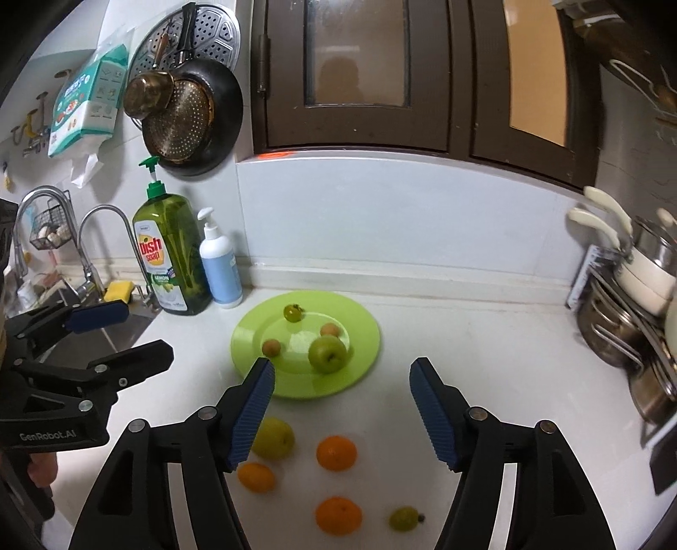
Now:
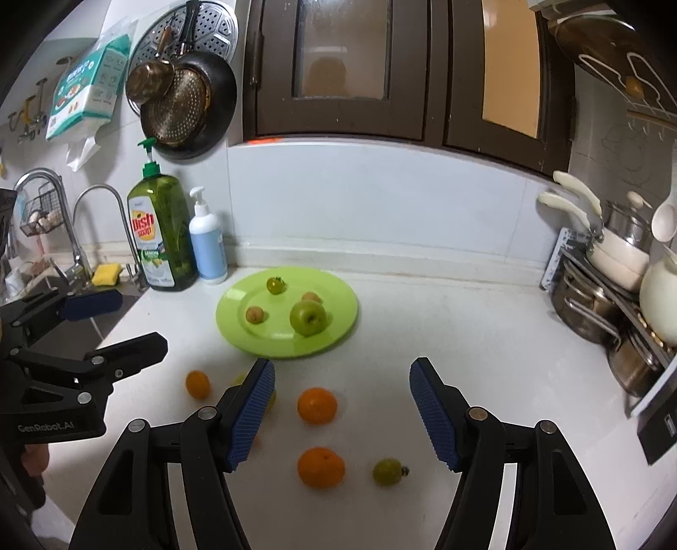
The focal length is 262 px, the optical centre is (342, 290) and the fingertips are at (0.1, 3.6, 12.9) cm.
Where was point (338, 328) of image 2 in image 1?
[359, 366]
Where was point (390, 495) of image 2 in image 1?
[405, 539]
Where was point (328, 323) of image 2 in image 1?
[349, 357]
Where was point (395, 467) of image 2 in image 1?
[412, 515]
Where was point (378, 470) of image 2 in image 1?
[395, 518]
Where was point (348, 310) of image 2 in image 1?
[370, 344]
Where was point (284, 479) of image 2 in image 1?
[301, 525]
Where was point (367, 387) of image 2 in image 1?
[387, 429]
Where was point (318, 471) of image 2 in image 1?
[336, 520]
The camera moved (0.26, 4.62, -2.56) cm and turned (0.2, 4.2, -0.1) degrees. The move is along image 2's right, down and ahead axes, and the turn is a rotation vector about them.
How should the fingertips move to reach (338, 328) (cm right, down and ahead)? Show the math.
Same point in image 1: (359, 366)
Lens distortion: small
Without the rotation = (359, 366) rotated by (-0.2, -4.2, 0.1) degrees = (340, 367)
Disparity in y = 367 − 328 = 39 px
Pixels from centre = 367 − 290 = 77 px
Depth = (focal length × move down − pixels from centre × move ahead) ÷ disparity = (262 × 4.62 − 77 × (-2.56)) ÷ 39 = (1210.44 − (-197.12)) ÷ 39 = 1407.56 ÷ 39 = 36.1 cm
Right of the camera = (x − centre x) × depth ÷ focal length = (338 − 342) × 36.1 ÷ 262 = -0.6 cm
Down from the camera = (y − centre y) × depth ÷ focal length = (328 − 290) × 36.1 ÷ 262 = 5.2 cm
From the fingertips = (right, down, depth) − fingertips = (-0.6, 5.2, 36.1) − (0.1, 3.6, 12.9) = (-0.7, 1.6, 23.2) cm
Between the fingers? no
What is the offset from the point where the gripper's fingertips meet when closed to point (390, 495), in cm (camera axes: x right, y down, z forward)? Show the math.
Same point in image 1: (405, 539)
Lens distortion: too large to triangulate
Estimated depth ≈ 18.9 cm
Right of the camera ≈ 4.6 cm
Down from the camera ≈ 19.5 cm
From the fingertips = (right, down, depth) − fingertips = (4.6, 19.5, 18.9) − (0.1, 3.6, 12.9) = (4.5, 15.9, 6.0) cm
Between the fingers? no
